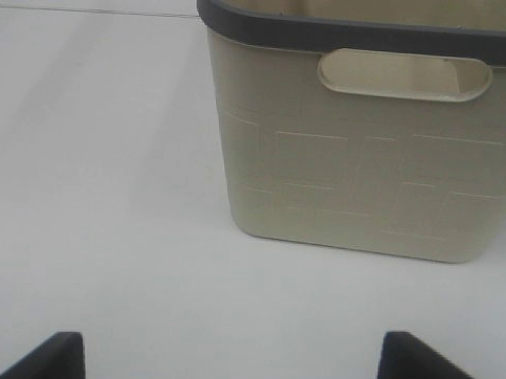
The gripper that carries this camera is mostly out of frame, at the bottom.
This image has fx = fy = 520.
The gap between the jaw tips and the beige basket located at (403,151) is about 258 millimetres.
